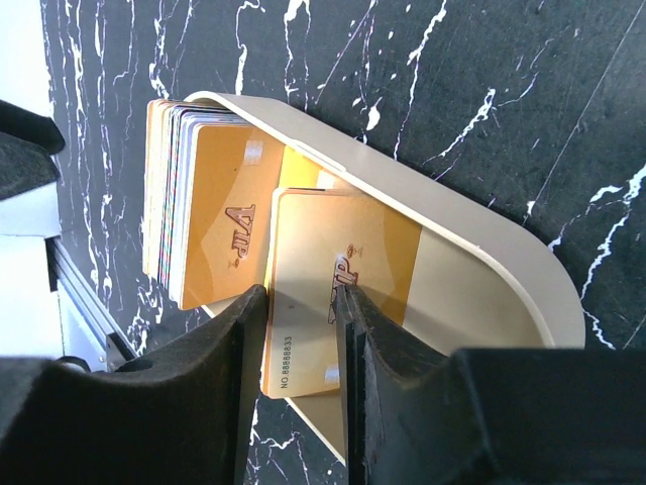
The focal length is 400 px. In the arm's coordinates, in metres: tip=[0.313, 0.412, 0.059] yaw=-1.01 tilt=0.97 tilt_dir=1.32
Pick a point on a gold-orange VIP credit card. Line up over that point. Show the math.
Gold-orange VIP credit card: at (335, 237)
Where the gripper would land: (302, 291)
Gap right in the image ~ 0.015 m
Gap up in the image ~ 0.022 m
Image right, in the arm's axes = (cos(yaw), sin(yaw)) = (cos(-1.01), sin(-1.01)) = (0.532, -0.847)
Image up, in the arm's axes = (-sin(yaw), cos(yaw)) = (0.847, 0.532)
Move = gap right * image right + gap up * image up = 0.015 * (0.532, -0.847) + 0.022 * (0.847, 0.532) = (0.027, -0.001) m
New position = tip + move = (0.313, 0.412) + (0.027, -0.001) = (0.340, 0.411) m
Length of the move = sqrt(0.027**2 + (-0.001)**2) = 0.027 m
Already lined up (within 0.02 m)? 0.027 >= 0.02, so no
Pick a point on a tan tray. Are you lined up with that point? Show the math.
Tan tray: at (541, 300)
Where the gripper would land: (302, 291)
Gap right in the image ~ 0.080 m
Gap up in the image ~ 0.018 m (measured in the arm's xy plane; from this camera angle, the point appears below the landing spot)
Image right, in the arm's axes = (cos(yaw), sin(yaw)) = (cos(-1.01), sin(-1.01)) = (0.532, -0.847)
Image up, in the arm's axes = (-sin(yaw), cos(yaw)) = (0.847, 0.532)
Move = gap right * image right + gap up * image up = 0.080 * (0.532, -0.847) + 0.018 * (0.847, 0.532) = (0.058, -0.058) m
New position = tip + move = (0.313, 0.412) + (0.058, -0.058) = (0.371, 0.354) m
Length of the move = sqrt(0.058**2 + (-0.058)**2) = 0.082 m
Lined up (within 0.02 m)? 0.082 >= 0.02, so no
